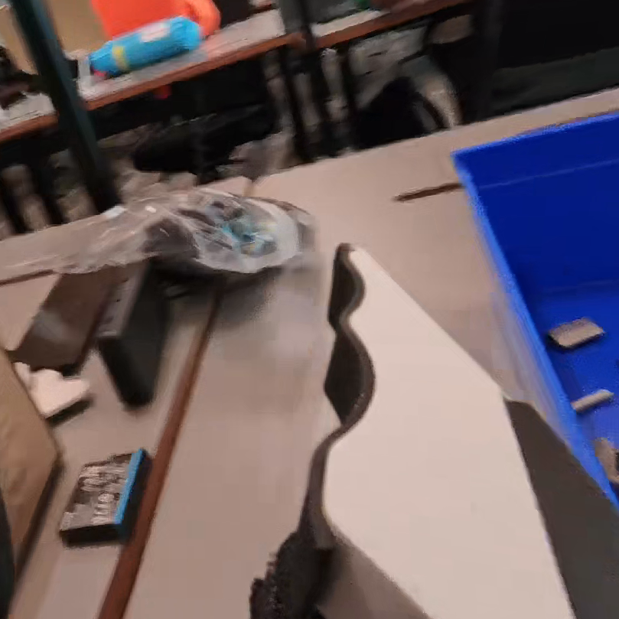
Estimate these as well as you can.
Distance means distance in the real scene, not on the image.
The Euclidean distance from pixel column 278, row 181 to pixel column 43, row 108 measures one hundred fifty-seven centimetres.
Depth-wise, of pixel column 115, row 301 and pixel column 43, row 108, the nearer is pixel column 115, row 301.
The distance from the camera to pixel column 435, row 340 is eleven centimetres.
In the real scene, pixel column 115, row 301 and pixel column 263, row 128 are separated by two hundred eight centimetres, point to point.
The scene depth at pixel column 312, row 192 is seventy centimetres.
The distance between the camera and pixel column 278, row 181 comes out to seventy-five centimetres.
